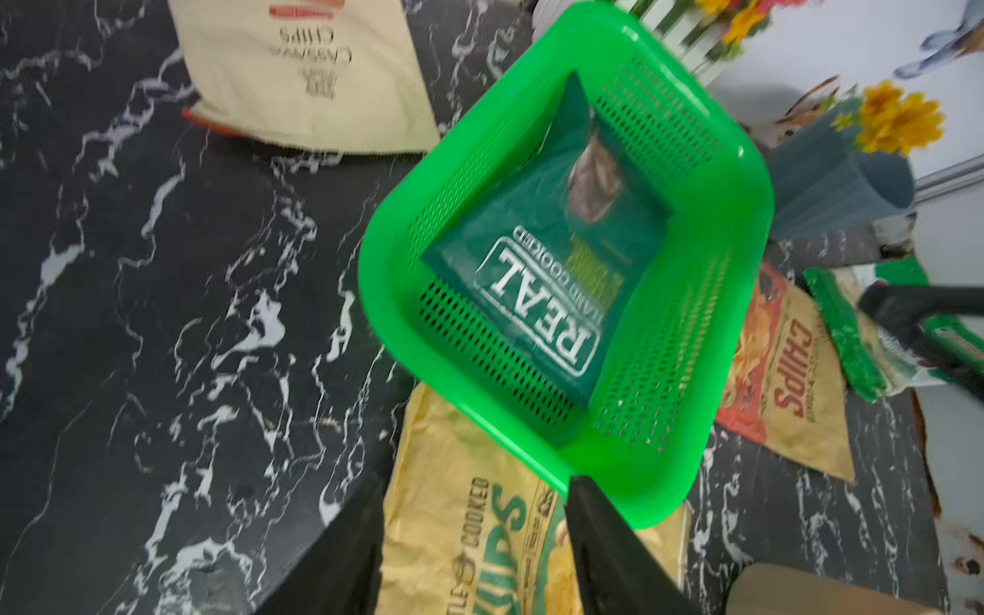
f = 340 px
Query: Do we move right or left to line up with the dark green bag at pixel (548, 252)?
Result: right
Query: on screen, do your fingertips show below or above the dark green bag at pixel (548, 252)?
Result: below
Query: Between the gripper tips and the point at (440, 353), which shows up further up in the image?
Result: the point at (440, 353)
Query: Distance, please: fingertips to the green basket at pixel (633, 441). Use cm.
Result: 21.7 cm
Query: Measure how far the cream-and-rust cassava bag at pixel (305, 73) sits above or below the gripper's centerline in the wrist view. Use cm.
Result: 11.7 cm up
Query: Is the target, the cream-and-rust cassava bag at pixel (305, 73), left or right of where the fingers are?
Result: left
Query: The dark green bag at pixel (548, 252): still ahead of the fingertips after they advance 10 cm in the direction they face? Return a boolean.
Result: true
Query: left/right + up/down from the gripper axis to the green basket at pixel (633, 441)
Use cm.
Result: 11.9 cm right, then 12.6 cm down
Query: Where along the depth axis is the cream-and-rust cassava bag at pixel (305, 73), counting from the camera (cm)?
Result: 29.3 cm
